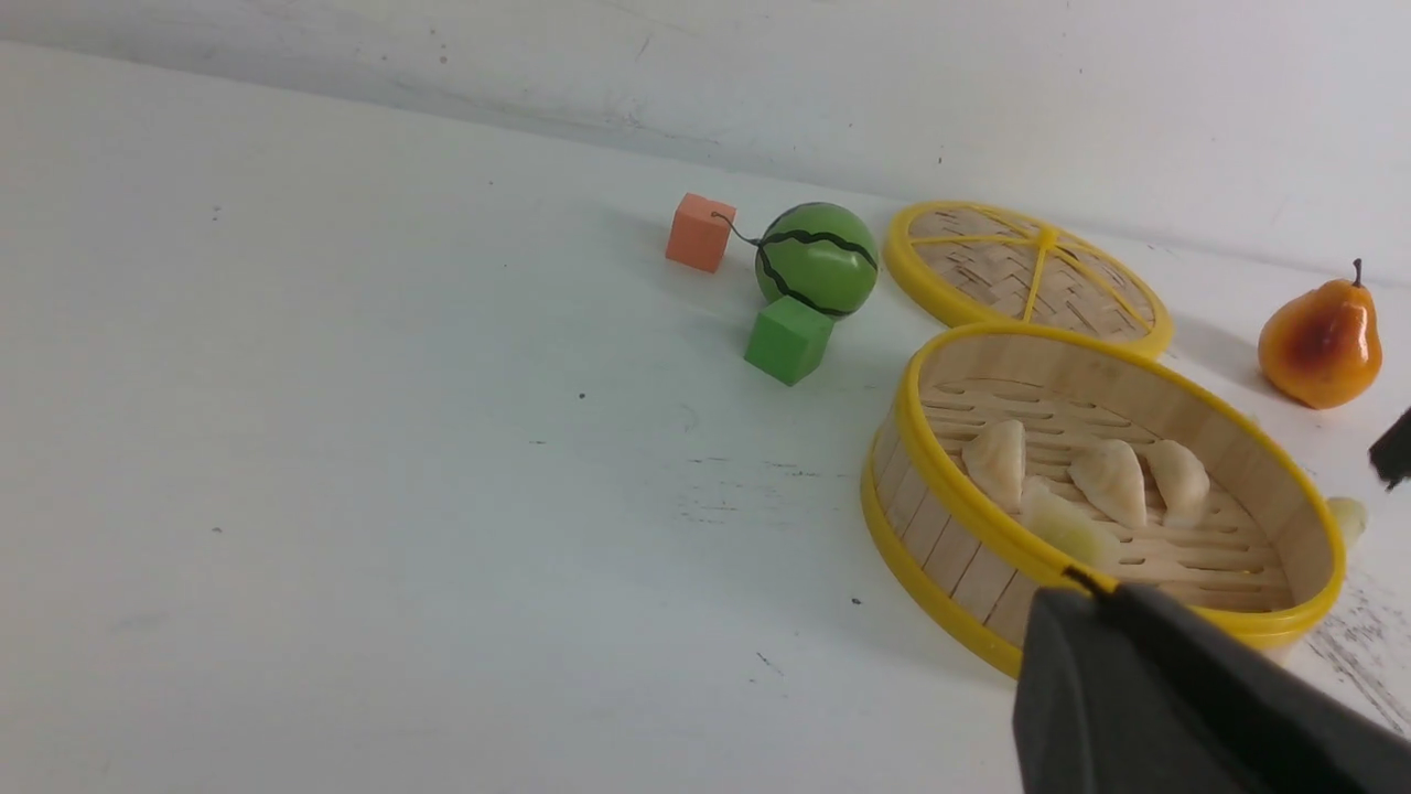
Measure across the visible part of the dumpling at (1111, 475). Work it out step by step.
Physical size: about 4.3 cm
Edge pixels: (1088, 450), (1146, 513)
Size in pixels = sqrt((1146 - 1088)^2 + (513 - 450)^2) = 86 px
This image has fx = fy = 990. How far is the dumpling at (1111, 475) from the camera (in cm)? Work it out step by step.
Depth = focal length * physical size / size in pixels = 990 * 4.3 / 86 = 49.5 cm
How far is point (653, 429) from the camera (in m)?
0.522
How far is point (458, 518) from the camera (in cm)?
43.7
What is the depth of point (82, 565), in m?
0.373
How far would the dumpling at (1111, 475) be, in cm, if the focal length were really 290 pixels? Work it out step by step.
Depth = focal length * physical size / size in pixels = 290 * 4.3 / 86 = 14.5 cm
